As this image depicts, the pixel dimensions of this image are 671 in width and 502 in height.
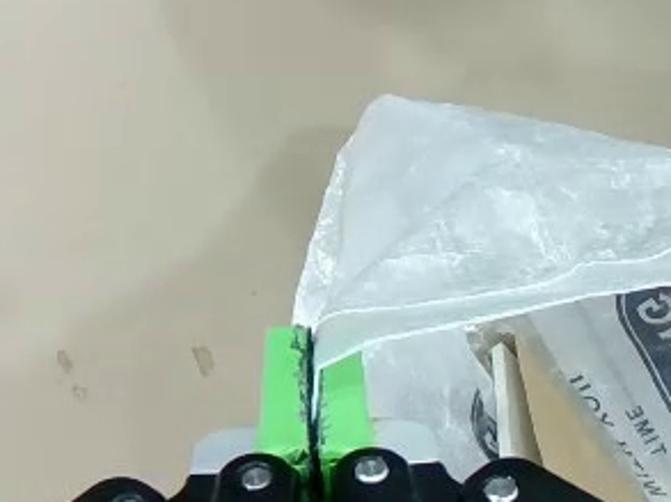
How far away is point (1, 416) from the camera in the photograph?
1.074 feet

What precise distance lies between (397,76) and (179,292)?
0.145 meters

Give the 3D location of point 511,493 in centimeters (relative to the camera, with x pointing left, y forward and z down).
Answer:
(-2.3, 10.6, 3.3)

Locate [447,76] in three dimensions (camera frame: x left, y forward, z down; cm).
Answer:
(-5.5, 39.5, -8.5)

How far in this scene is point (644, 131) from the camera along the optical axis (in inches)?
16.40

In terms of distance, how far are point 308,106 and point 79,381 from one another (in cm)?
16.0

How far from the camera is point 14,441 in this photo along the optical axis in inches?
12.88

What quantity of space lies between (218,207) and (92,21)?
10.4cm

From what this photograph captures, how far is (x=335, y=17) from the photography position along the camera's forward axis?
385 mm

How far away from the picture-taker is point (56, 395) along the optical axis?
334mm

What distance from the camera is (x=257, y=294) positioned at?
14.17 inches

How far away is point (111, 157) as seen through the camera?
35.3 cm

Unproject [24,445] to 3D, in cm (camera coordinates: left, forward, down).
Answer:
(13.2, 32.8, 8.3)

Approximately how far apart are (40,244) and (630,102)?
1.000 ft

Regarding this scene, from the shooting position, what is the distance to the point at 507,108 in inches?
15.71

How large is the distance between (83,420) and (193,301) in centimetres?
7.0

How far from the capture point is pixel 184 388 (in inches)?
13.65

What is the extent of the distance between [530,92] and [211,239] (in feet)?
0.576
